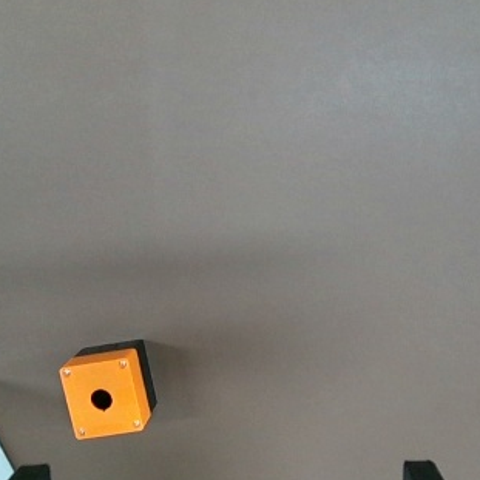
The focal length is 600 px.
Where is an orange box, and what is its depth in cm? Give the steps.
Position in the image: (107, 383)
Edge pixels: (66, 397), (151, 383)
Apparent size = √((151 − 66)² + (397 − 383)²) = 86 px
True size ≈ 8.6 cm
Depth = focal length × true size ÷ apparent size = 600 × 8.6 ÷ 86 = 60.0 cm
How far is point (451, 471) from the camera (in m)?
0.654
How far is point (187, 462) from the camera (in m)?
0.669
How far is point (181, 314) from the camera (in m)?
0.640
